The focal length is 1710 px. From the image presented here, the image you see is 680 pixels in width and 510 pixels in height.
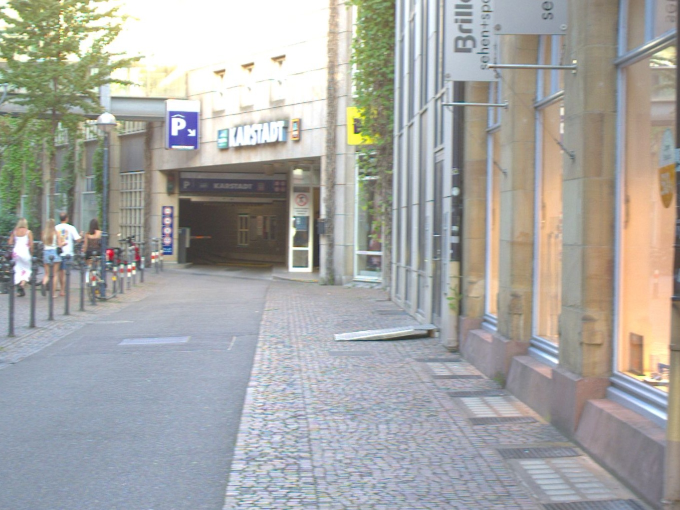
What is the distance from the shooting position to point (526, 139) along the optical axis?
50.5ft

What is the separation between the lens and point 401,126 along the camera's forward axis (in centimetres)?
3341

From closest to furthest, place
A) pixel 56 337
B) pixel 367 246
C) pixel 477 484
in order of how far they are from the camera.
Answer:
pixel 477 484 < pixel 56 337 < pixel 367 246

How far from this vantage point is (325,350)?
66.5ft

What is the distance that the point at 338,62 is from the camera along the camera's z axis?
143 feet

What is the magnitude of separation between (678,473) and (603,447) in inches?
95.3

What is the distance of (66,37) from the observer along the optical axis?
40312 millimetres

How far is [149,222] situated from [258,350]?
4054 centimetres

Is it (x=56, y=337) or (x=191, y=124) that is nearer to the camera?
(x=56, y=337)

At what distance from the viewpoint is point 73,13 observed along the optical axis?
39380 mm

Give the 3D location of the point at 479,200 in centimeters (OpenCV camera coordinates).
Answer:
(160, -62, 1961)

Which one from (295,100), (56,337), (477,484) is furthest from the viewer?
(295,100)

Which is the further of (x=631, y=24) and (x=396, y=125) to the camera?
(x=396, y=125)

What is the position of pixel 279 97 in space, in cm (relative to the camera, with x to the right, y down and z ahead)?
(-168, -435, 4745)

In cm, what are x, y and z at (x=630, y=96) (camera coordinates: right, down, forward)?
(191, -103, 1127)

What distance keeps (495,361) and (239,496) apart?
331 inches

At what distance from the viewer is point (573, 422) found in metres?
12.0

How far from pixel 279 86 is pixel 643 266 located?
3669 centimetres

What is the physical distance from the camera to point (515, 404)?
556 inches

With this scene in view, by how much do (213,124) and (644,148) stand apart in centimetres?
4147

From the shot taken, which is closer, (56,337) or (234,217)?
(56,337)

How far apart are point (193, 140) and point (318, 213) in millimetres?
5297

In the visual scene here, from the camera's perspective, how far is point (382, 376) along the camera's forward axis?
16.8 meters
